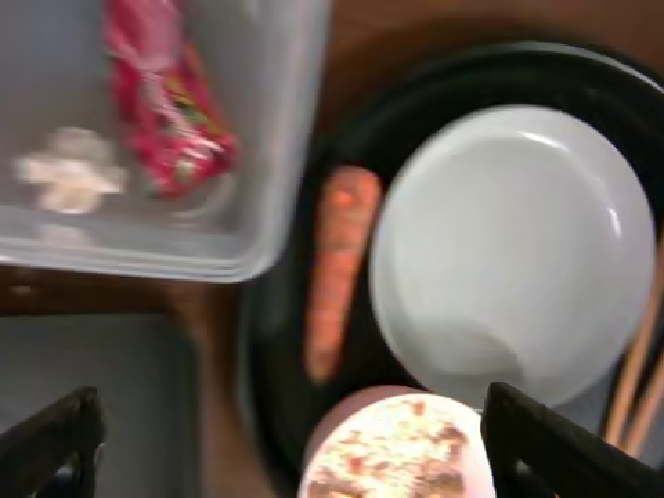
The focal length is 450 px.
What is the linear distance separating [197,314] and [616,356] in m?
0.29

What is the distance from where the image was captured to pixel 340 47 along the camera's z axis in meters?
0.25

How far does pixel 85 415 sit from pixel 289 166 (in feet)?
0.59

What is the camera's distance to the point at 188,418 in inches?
9.84

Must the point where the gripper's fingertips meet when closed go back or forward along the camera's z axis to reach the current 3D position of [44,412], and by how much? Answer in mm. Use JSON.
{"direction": "back", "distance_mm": 20}

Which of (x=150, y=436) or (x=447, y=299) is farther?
(x=447, y=299)

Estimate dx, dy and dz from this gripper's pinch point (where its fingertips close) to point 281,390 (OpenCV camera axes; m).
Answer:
(-0.022, 0.049, 0.168)

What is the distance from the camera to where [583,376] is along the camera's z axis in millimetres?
321

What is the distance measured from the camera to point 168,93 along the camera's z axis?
217mm

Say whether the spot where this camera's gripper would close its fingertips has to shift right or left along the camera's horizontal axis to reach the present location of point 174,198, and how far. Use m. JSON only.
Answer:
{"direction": "left", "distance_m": 0.077}

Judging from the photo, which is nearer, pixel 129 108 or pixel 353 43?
pixel 129 108

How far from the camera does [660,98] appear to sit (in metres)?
0.29

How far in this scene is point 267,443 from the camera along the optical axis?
0.854ft

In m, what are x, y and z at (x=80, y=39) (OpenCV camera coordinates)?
(-0.128, -0.107, 0.218)

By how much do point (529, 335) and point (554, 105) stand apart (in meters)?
0.15

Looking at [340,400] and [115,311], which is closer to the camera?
[115,311]

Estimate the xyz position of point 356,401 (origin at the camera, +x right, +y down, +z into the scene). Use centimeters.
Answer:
(1.3, 8.7, 25.7)

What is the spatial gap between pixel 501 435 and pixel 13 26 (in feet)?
0.88

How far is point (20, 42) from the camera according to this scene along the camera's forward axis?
21.1 centimetres

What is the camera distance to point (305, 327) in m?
0.26

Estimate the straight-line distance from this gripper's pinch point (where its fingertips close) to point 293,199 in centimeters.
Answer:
16.5

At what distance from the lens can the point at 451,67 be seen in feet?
0.87

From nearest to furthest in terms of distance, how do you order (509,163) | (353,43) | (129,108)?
(129,108) → (353,43) → (509,163)

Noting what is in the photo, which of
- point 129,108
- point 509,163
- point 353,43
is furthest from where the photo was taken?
point 509,163

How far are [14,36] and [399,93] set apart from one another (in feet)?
0.67

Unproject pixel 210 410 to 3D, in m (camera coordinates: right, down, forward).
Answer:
(-0.070, 0.093, 0.253)

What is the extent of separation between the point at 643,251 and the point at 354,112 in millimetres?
215
